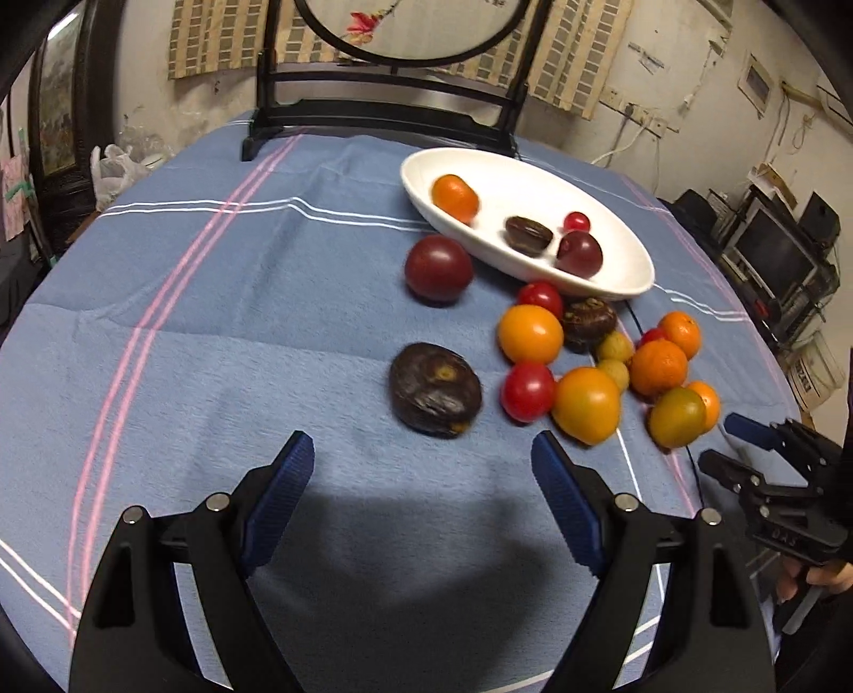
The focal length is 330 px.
Suppose the wrist-camera picture is spun 180 degrees. Of the lone dark red plum at x=439, y=268 or the dark passion fruit at x=435, y=389, which ends up closer to the image's bottom?
=> The lone dark red plum.
A horizontal line sweeps down the photo from the top edge. Which of the dark passion fruit at x=435, y=389 or the lone dark red plum at x=439, y=268 does it touch first?
=> The lone dark red plum.
